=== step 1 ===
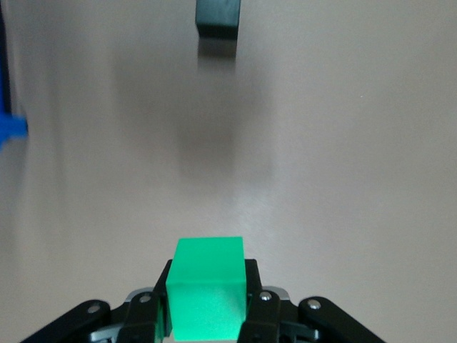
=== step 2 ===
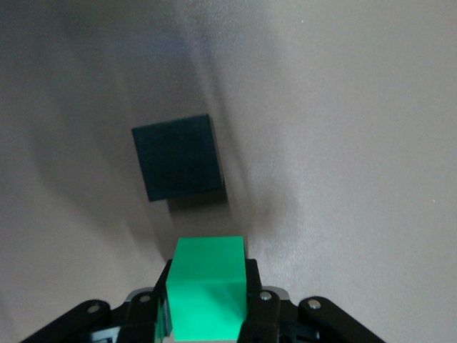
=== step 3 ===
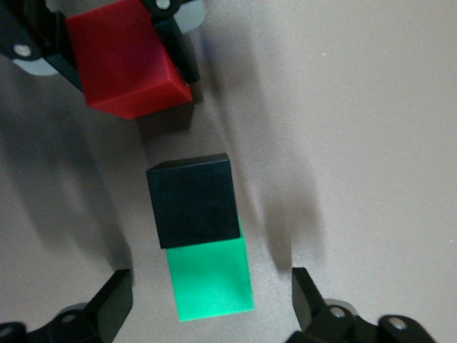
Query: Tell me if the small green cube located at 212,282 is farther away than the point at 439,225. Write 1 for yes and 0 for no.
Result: 0
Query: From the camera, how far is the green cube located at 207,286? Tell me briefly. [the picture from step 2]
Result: Looks like 12.0 centimetres.
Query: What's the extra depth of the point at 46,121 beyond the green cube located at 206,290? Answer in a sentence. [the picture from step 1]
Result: The point at 46,121 is 14.1 centimetres farther back.
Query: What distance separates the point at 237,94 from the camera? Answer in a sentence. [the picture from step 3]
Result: Its depth is about 14.3 centimetres.
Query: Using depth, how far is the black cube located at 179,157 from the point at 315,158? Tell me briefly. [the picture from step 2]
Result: Estimated: 8.2 centimetres.
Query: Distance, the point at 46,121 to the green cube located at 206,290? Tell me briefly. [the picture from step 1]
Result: Looks like 23.9 centimetres.
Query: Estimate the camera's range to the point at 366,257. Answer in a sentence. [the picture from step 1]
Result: That's 27.3 centimetres.
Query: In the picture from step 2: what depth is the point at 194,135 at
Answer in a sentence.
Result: I'd estimate 11.3 centimetres.
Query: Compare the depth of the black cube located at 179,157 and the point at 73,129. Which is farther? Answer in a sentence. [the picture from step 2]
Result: The point at 73,129 is further away.
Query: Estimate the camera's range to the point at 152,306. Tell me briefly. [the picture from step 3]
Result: Maybe 15.7 centimetres.
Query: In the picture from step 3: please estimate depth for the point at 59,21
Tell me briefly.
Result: Estimated at 10.5 centimetres.
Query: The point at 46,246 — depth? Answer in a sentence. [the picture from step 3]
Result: It's about 15.0 centimetres away.
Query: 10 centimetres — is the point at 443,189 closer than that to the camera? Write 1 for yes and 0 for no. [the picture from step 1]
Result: 0
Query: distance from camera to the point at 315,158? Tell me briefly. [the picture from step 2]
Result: Roughly 15.7 centimetres from the viewpoint.
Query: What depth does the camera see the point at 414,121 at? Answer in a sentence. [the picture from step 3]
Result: The depth is 14.6 centimetres.
